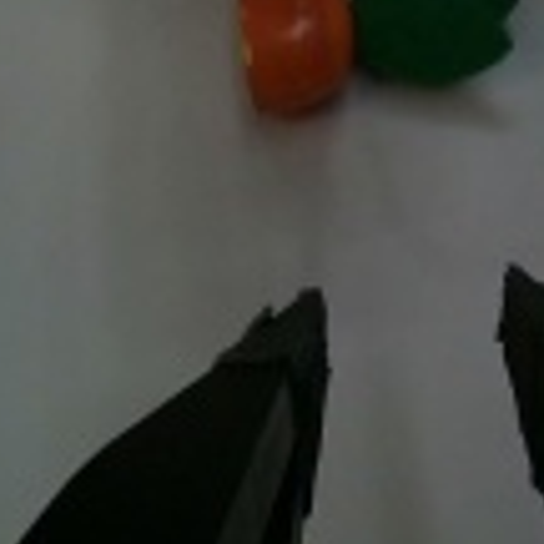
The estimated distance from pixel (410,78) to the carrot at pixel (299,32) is four centimetres.
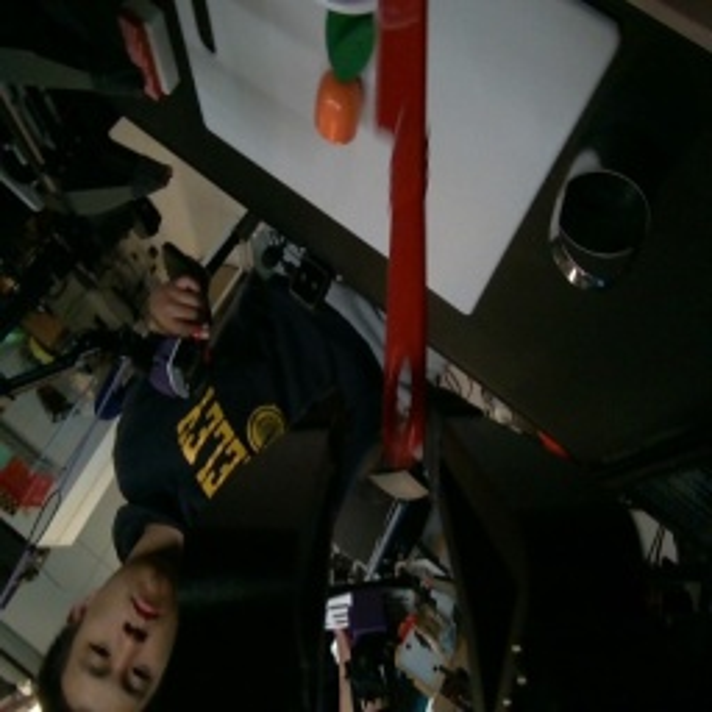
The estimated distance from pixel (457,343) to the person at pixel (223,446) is thirty-nine centimetres.
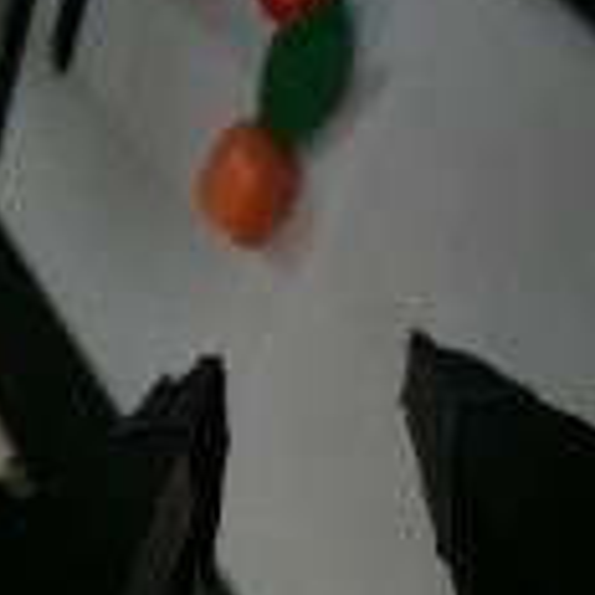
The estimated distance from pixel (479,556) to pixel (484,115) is twenty-one centimetres.
